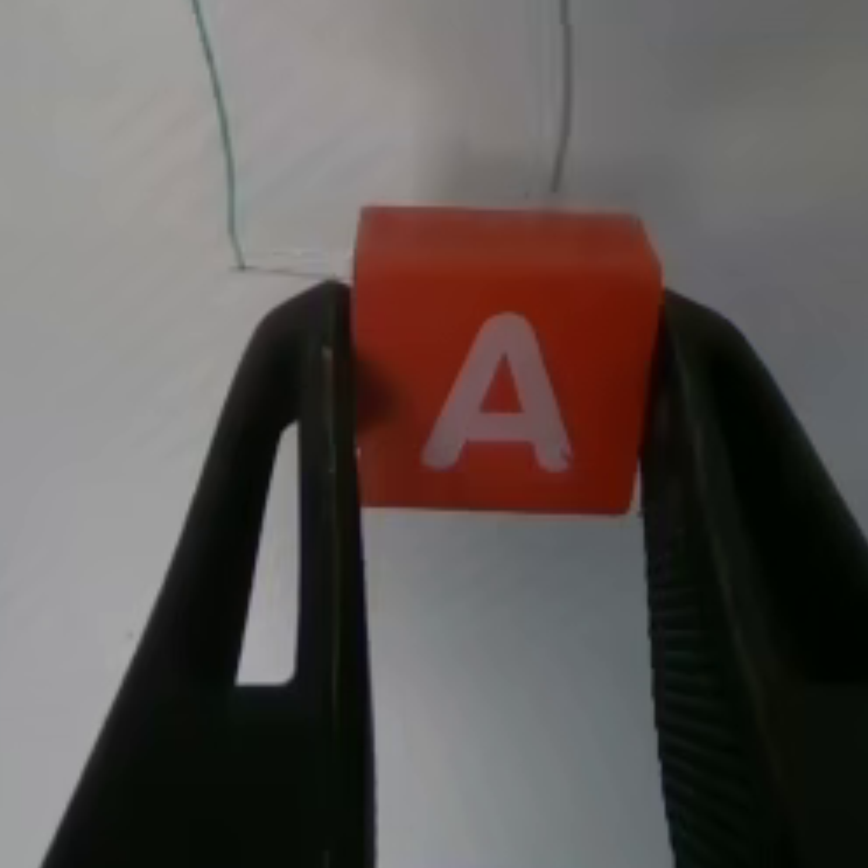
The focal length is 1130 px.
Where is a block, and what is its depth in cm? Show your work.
Position in the image: (502, 299)
Opposite edges: (498, 510), (509, 213)
Span in the image = √((509 − 498)² + (510 − 213)²) = 297 px
Real span ≈ 3.1 cm
Depth = focal length × real span / span in the image = 1130 × 3.1 / 297 = 11.8 cm
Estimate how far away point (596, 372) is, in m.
0.112
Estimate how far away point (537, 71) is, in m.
0.146
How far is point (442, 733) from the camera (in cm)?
18.8
